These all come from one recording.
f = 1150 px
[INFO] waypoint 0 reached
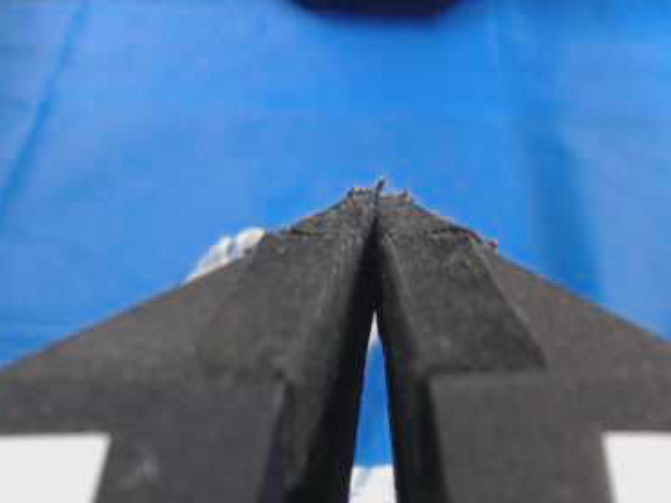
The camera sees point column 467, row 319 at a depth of 4.2 inches.
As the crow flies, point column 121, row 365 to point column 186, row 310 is 0.6 inches.
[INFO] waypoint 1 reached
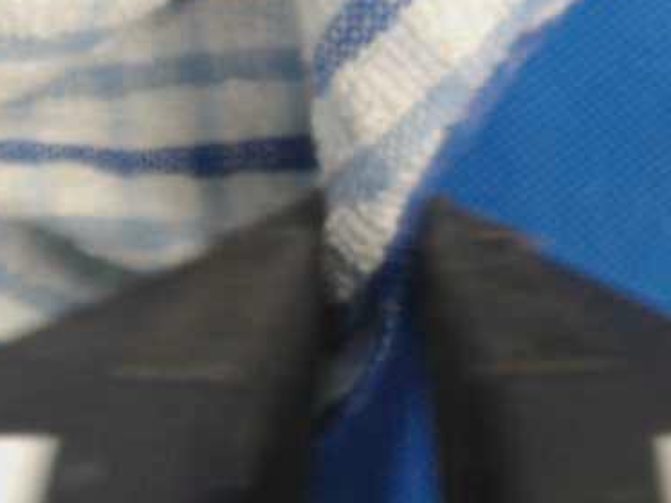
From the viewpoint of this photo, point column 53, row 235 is 5.4 inches away.
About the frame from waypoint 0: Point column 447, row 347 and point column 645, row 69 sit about 25.1 inches from each other.
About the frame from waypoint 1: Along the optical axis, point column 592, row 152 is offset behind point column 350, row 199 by 1.1 inches.
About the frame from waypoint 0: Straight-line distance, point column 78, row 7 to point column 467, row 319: 27.4 inches.
